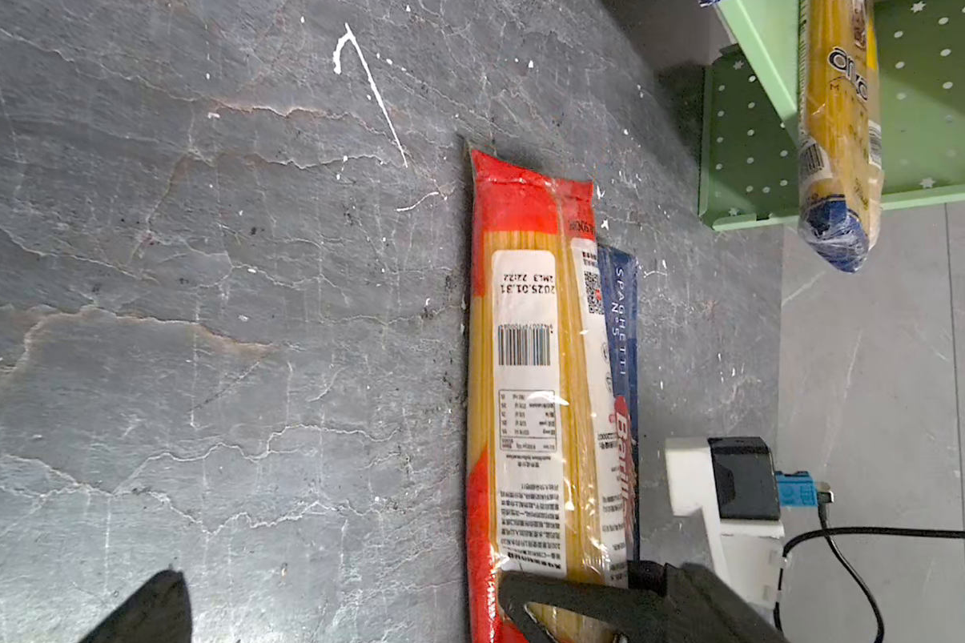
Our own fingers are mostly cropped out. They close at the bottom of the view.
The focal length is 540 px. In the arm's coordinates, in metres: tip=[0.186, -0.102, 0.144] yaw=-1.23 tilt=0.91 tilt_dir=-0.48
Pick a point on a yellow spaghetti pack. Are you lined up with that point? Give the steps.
Yellow spaghetti pack: at (842, 104)
Where the gripper would land if lowered straight down: (161, 480)
Offset right in the picture ≈ 0.361 m
Offset up in the picture ≈ 0.193 m
Picture right, in the arm's axes = (cos(yaw), sin(yaw)) = (cos(-1.23), sin(-1.23)) = (0.334, -0.942)
Picture up, in the arm's axes = (-sin(yaw), cos(yaw)) = (0.942, 0.334)
Move = offset right · picture right + offset up · picture up = 0.361 · (0.334, -0.942) + 0.193 · (0.942, 0.334) = (0.302, -0.276) m
Target = tip + move = (0.186, -0.102) + (0.302, -0.276) = (0.488, -0.378) m
Distance to move = √(0.302² + (-0.276)²) = 0.409 m
Lined up (within 0.02 m)? 0.409 ≥ 0.02, so no
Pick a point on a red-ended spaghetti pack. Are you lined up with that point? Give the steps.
Red-ended spaghetti pack: at (548, 461)
Where the gripper would land if lowered straight down: (161, 480)
Offset right in the picture ≈ 0.182 m
Offset up in the picture ≈ -0.011 m, after correcting for the viewing angle (in raw pixels, the point is above the landing spot)
Picture right, in the arm's axes = (cos(yaw), sin(yaw)) = (cos(-1.23), sin(-1.23)) = (0.334, -0.942)
Picture up, in the arm's axes = (-sin(yaw), cos(yaw)) = (0.942, 0.334)
Move = offset right · picture right + offset up · picture up = 0.182 · (0.334, -0.942) + (-0.011) · (0.942, 0.334) = (0.050, -0.175) m
Target = tip + move = (0.186, -0.102) + (0.050, -0.175) = (0.236, -0.277) m
Distance to move = √(0.050² + (-0.175)²) = 0.182 m
Lined up (within 0.02 m)? 0.182 ≥ 0.02, so no
